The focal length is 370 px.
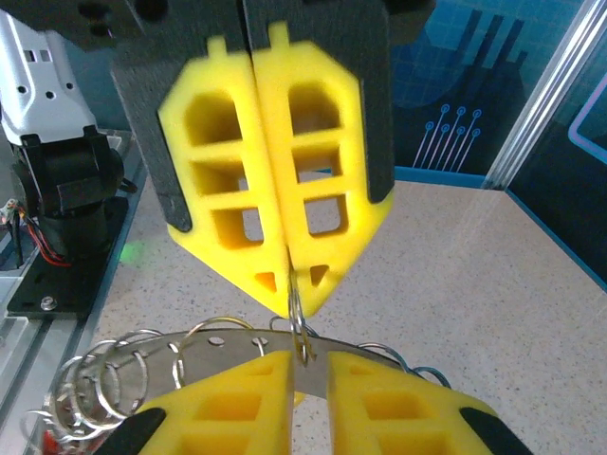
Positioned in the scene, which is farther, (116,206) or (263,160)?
(116,206)

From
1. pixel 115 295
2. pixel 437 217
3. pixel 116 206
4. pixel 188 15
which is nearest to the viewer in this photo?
pixel 188 15

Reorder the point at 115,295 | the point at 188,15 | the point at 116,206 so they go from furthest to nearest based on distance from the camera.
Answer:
the point at 116,206
the point at 115,295
the point at 188,15

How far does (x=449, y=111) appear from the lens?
2.436 ft

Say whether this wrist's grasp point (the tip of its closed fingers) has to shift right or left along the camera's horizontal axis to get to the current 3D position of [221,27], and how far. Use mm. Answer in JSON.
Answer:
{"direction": "left", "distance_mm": 17}

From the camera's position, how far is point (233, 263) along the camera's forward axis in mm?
86

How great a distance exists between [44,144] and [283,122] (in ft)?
1.083

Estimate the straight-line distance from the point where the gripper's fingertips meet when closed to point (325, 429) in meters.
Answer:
0.271

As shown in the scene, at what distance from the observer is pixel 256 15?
66 mm

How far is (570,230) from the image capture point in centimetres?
68.4

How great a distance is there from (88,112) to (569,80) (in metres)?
0.805

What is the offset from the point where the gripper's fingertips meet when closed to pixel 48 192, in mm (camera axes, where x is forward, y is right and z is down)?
(229, -226, -68)

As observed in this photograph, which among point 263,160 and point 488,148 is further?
point 488,148

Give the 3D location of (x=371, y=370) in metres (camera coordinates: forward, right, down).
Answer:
(0.078, 0.014, 0.029)

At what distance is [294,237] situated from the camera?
84 millimetres

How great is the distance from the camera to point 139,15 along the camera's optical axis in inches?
2.69

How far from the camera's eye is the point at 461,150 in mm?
804

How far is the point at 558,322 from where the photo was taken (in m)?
0.494

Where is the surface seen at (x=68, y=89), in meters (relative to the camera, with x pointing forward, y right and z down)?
(0.319, -0.205, -0.123)

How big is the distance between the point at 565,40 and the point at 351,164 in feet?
2.731

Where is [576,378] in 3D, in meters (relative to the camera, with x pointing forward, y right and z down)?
(0.425, 0.314, 0.171)

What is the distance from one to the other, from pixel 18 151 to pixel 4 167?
0.282 m

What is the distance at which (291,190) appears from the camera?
7.9 cm

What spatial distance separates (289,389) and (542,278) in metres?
0.611

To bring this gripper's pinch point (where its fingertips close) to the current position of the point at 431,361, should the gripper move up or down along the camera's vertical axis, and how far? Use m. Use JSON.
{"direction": "down", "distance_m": 0.108}
